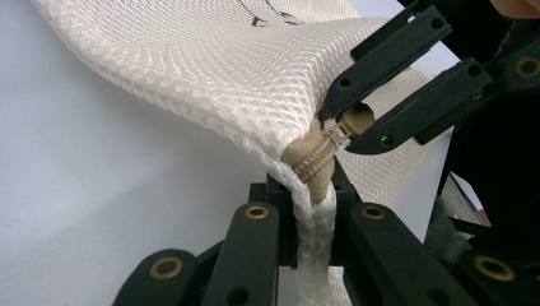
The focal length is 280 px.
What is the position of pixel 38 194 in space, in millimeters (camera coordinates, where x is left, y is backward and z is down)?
(75, -89, 13)

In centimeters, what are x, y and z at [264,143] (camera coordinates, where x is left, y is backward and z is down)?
(0.2, -7.5, -0.3)

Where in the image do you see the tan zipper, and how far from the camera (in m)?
[315,158], 0.073 m

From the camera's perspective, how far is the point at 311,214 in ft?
0.245

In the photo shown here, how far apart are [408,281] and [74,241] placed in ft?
0.313

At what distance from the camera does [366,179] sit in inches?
6.46

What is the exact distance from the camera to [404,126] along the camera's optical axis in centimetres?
7.7

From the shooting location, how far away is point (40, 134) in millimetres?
99

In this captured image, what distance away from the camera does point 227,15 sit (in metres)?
0.178

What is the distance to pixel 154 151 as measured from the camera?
115mm

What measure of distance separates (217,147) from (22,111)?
0.235 ft

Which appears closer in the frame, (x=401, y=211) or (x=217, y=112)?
(x=217, y=112)

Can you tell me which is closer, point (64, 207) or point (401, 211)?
point (64, 207)

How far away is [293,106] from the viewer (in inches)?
3.13

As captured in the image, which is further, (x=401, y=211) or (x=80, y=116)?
(x=401, y=211)

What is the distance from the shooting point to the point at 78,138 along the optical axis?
104 mm

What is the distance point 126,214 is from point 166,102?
0.044m

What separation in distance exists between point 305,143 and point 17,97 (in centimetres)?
10.8
